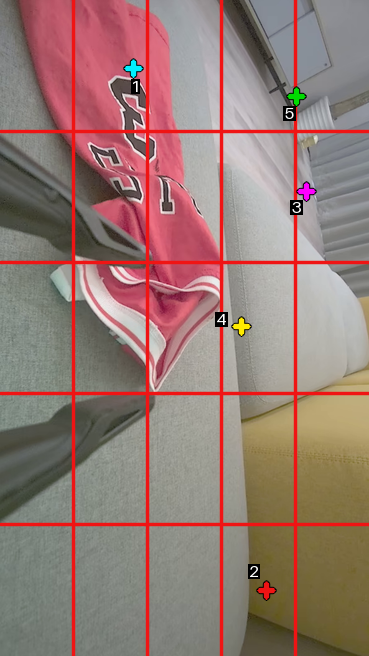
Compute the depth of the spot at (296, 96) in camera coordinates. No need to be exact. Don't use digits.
three hundred seven centimetres
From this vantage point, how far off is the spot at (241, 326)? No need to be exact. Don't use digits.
sixty-one centimetres
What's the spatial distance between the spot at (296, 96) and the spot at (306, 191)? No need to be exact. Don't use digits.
ninety-two centimetres
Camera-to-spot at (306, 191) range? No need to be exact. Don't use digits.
three hundred thirty-three centimetres
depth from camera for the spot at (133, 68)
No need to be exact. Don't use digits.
twenty-seven centimetres
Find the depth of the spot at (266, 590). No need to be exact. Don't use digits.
fifty centimetres
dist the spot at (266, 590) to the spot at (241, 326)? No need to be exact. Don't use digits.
forty-five centimetres
